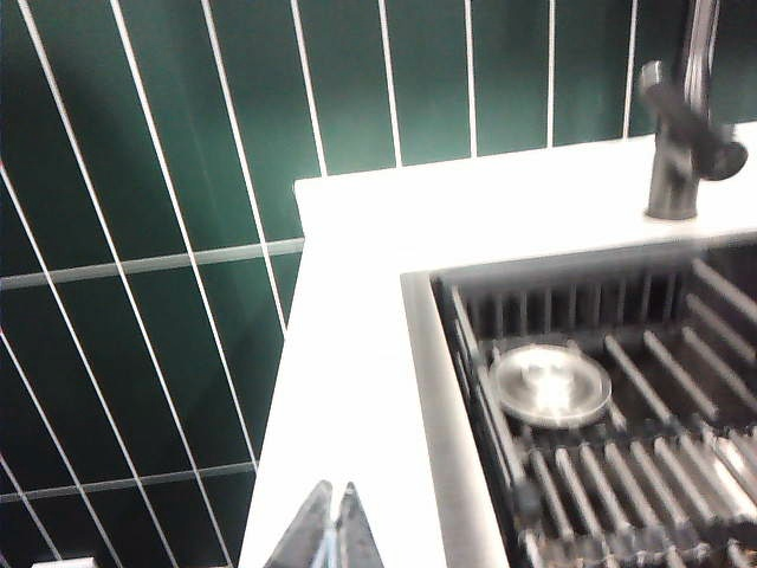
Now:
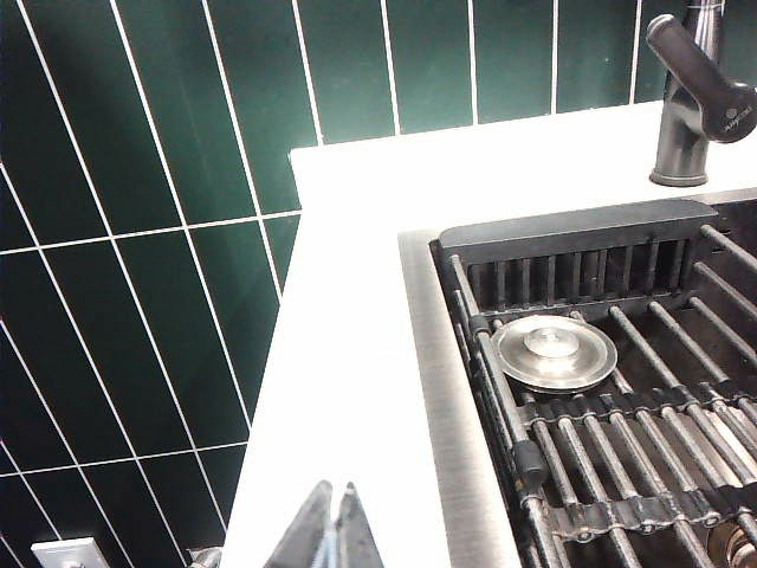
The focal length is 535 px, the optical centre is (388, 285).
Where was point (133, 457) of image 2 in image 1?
[133, 477]
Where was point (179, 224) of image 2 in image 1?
[184, 250]
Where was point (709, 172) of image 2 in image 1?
[698, 205]
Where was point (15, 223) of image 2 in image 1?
[25, 249]
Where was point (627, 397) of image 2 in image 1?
[621, 427]
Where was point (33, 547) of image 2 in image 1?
[34, 566]
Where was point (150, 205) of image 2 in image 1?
[157, 231]
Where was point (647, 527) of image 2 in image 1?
[640, 557]
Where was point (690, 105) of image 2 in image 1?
[680, 149]
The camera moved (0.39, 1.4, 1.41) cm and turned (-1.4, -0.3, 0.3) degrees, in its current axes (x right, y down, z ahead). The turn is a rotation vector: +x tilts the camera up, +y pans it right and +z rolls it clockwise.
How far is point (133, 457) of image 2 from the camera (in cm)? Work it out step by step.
Same point in image 1: (133, 477)
Lens distortion: small
Without the rotation = (133, 477) rotated by (1.4, 0.3, -0.3) degrees = (140, 463)
Parallax in x = 140 - 133 = 7 px, too small to triangulate
Estimated depth ~ 69.7 cm
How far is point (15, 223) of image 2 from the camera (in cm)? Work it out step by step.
Same point in image 1: (25, 249)
Lens distortion: small
Without the rotation = (25, 249) rotated by (1.4, 0.3, -0.3) degrees = (28, 238)
Parallax in y = 238 - 223 = 15 px
Pixels from centre = 238 - 285 = -47 px
Depth = (focal length * move down - pixels from centre * move ahead) / parallax = (535 * 1.4 - (-47) * 1.41) / 15 = (749 - (-66.27)) / 15 = 815.27 / 15 = 54.4 cm
